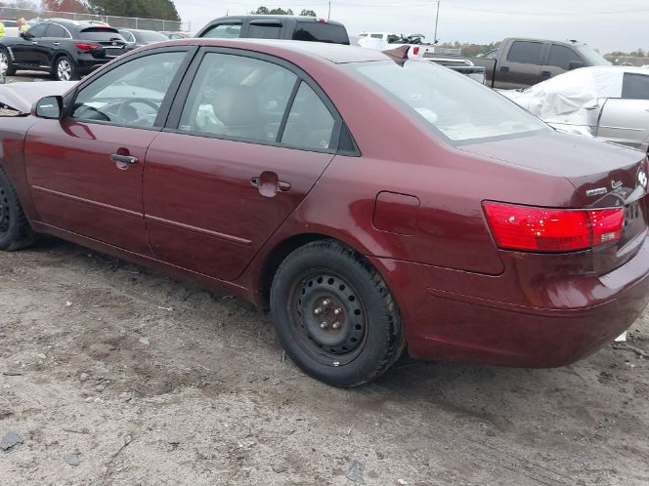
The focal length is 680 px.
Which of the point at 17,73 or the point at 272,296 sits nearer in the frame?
the point at 272,296

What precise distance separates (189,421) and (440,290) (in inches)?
49.9

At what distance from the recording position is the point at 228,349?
3.76m

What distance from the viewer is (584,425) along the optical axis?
3214 millimetres

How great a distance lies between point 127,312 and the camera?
4.16m

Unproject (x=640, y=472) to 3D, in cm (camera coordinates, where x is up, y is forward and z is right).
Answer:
(-96, 288, 132)

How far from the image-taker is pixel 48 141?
14.4 ft

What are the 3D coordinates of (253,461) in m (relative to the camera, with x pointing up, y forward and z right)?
(-0.90, 2.81, -0.29)

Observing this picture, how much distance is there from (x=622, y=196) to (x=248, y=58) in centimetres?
202

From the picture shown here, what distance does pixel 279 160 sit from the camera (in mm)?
3318

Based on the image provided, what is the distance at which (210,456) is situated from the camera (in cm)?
282

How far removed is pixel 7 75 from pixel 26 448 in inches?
669

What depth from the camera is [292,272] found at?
3.33 meters

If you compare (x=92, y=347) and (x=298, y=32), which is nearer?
(x=92, y=347)

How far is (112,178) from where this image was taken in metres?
4.01

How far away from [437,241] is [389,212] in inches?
10.0

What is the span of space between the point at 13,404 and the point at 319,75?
7.03 feet

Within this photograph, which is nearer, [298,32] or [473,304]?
[473,304]

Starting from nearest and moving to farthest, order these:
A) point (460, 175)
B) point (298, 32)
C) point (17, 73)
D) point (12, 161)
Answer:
point (460, 175), point (12, 161), point (298, 32), point (17, 73)

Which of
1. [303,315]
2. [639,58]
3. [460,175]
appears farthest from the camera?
[639,58]

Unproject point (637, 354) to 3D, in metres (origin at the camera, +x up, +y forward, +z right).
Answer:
(-0.64, 3.94, 1.79)

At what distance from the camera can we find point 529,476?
9.23 ft

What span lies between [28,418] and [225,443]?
91 centimetres
